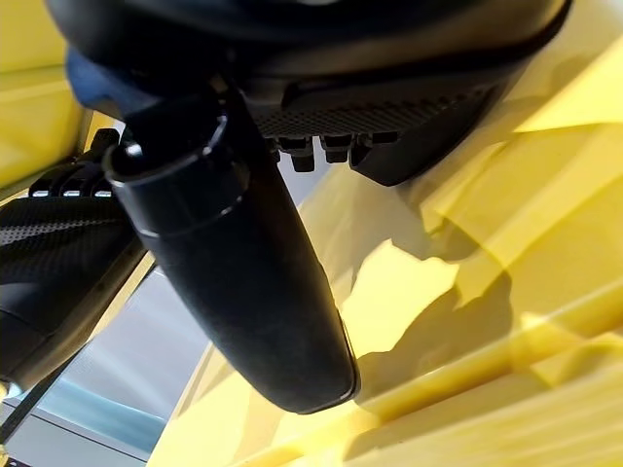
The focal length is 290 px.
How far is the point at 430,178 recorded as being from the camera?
0.522 feet

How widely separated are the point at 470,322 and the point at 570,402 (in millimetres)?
31

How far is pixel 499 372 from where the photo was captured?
0.07 meters

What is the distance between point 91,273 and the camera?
4.97 inches

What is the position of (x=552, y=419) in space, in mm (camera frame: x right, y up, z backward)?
(53, -38, -63)

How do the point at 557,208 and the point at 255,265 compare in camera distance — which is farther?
the point at 557,208

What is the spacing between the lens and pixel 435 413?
3.24 inches

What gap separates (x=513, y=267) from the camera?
8.9 centimetres

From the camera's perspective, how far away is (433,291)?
11.1cm

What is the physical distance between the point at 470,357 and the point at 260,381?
57 mm

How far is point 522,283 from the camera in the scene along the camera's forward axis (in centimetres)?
8.3

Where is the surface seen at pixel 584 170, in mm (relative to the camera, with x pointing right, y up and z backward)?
(83, 22, -88)

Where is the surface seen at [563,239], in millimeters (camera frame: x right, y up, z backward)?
(70, 1, -81)

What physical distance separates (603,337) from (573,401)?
1.5 cm

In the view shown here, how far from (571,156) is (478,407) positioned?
0.277ft

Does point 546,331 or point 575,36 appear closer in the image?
point 546,331

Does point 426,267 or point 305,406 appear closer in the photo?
point 305,406

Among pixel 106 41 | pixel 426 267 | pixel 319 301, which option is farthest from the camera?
pixel 426 267

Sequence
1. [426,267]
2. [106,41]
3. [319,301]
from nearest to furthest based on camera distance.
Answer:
[106,41] → [319,301] → [426,267]

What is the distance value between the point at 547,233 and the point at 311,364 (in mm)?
78

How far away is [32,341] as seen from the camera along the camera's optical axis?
0.364 feet

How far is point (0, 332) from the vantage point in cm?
10.8

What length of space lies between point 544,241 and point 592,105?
0.06 meters
